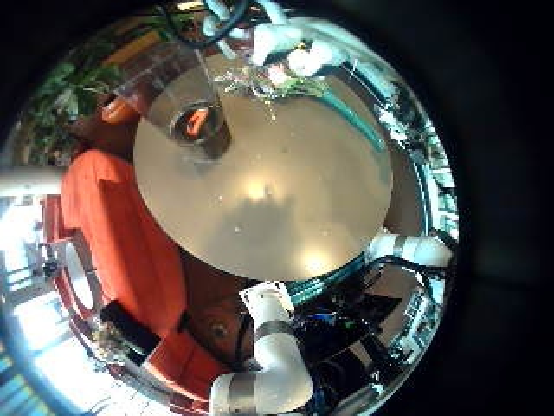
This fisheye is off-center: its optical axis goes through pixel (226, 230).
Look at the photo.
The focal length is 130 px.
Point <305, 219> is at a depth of 10.6 inches.
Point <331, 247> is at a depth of 10.4 inches.
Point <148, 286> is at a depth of 25.8 inches.
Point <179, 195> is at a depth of 12.4 inches.
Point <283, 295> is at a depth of 13.8 inches.
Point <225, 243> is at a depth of 12.1 inches.
